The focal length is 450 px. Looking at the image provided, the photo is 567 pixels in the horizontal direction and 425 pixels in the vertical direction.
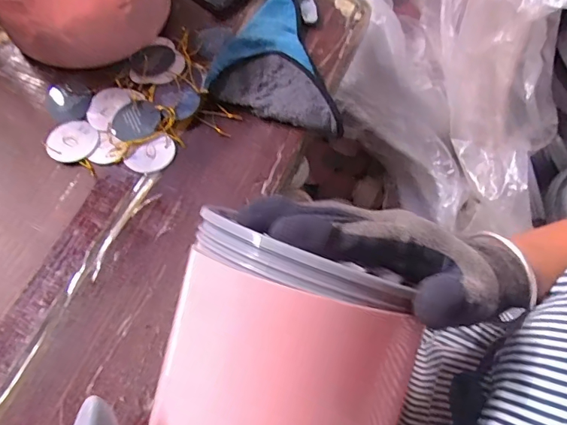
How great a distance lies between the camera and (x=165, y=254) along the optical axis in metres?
0.426

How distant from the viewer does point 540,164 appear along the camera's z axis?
67.9 centimetres

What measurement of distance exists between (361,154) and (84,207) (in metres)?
0.535

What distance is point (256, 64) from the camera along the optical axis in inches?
19.89

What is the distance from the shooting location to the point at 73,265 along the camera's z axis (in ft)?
1.371

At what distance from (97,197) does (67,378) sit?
0.562 feet

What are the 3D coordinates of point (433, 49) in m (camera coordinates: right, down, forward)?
(0.217, -0.237, 0.646)

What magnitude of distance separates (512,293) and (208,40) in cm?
43.7

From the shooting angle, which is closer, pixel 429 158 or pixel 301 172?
pixel 429 158

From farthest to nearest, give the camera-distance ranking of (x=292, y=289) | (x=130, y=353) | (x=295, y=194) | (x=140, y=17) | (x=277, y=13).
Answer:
(x=295, y=194) > (x=277, y=13) > (x=140, y=17) > (x=130, y=353) > (x=292, y=289)

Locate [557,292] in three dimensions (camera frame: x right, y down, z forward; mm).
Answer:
(188, 55, 306)

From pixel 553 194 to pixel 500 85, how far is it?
212mm

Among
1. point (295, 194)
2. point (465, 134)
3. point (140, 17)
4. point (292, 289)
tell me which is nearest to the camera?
point (292, 289)

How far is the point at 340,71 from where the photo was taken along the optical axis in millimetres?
530

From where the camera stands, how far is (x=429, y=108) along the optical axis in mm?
633

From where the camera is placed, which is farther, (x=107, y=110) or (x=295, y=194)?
(x=295, y=194)

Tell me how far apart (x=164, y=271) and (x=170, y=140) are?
14.4 cm

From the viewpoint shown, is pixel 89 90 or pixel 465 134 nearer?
pixel 89 90

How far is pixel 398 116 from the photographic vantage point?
635mm

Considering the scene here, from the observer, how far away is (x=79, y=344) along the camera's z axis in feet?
1.279

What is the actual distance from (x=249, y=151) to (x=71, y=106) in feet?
0.668

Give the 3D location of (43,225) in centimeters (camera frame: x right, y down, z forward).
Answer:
(-23.5, 1.3, 43.6)

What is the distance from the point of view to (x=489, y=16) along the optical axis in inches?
19.38
